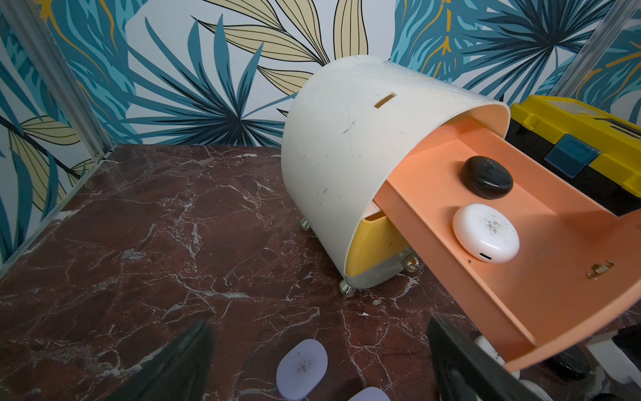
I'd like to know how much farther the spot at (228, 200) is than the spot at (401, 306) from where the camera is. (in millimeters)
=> About 105 mm
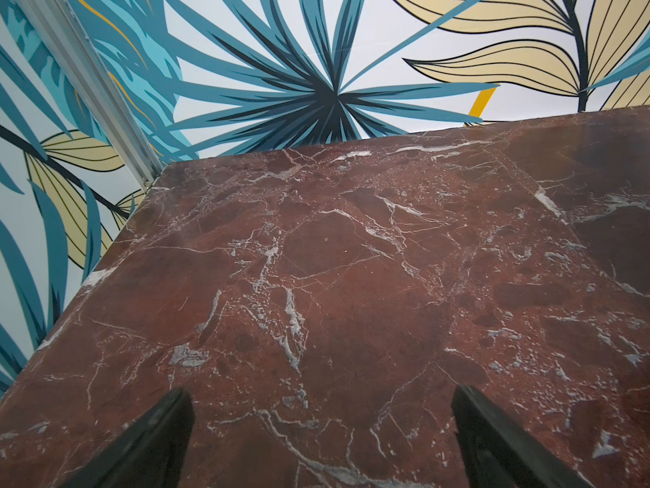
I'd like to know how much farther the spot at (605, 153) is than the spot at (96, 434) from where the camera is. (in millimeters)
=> About 126 mm
